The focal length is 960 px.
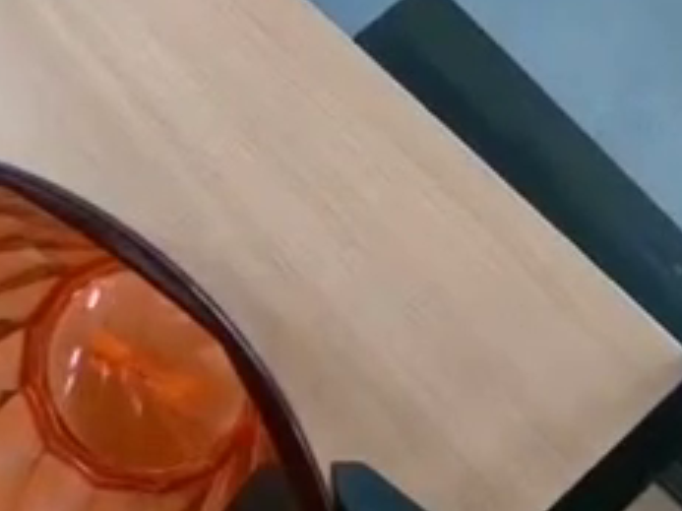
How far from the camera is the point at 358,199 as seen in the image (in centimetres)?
26.9

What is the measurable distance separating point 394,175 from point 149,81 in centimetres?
7.6

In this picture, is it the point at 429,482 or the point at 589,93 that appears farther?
the point at 589,93

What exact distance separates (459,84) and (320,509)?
29.32 inches

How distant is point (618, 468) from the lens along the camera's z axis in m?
0.220

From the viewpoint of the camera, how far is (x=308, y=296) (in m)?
0.261

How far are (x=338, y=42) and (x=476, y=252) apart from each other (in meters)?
0.073

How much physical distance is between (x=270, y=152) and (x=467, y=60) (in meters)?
0.573

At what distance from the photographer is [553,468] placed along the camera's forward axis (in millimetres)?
248

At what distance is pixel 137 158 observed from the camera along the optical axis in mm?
272

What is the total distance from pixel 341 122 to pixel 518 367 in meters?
0.083

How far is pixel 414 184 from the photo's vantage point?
270 millimetres

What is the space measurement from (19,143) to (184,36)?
0.057m

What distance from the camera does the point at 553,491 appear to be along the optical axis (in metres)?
0.246

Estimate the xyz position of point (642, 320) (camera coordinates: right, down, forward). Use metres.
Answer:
(0.077, 0.018, 0.259)

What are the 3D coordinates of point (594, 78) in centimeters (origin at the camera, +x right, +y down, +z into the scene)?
(32.3, -22.5, 130.7)

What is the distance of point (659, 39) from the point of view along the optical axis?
1319 millimetres

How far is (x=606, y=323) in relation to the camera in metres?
0.258

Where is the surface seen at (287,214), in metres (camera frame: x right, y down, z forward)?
(-0.015, -0.011, 0.268)
